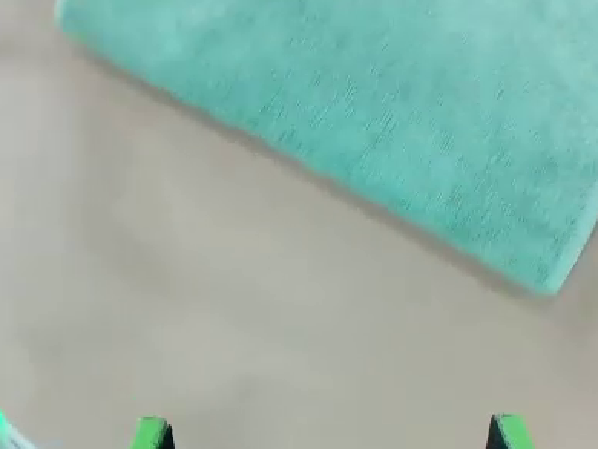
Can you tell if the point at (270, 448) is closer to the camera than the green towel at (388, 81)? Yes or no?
no

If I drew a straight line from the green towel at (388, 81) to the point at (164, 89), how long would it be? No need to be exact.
14 cm

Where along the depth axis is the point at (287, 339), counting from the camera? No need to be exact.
31 cm

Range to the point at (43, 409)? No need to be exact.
41 cm

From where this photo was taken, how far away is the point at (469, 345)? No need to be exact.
27 cm

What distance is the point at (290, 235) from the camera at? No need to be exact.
31 cm

